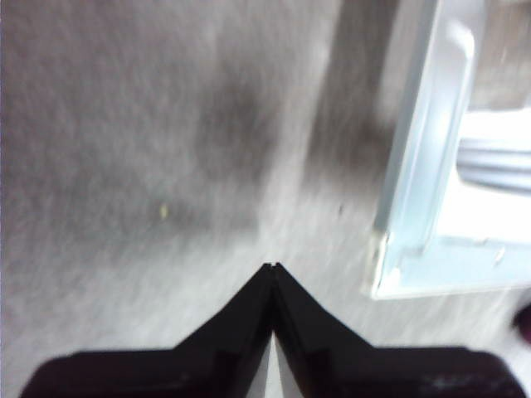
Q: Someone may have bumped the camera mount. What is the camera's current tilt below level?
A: Approx. 53 deg
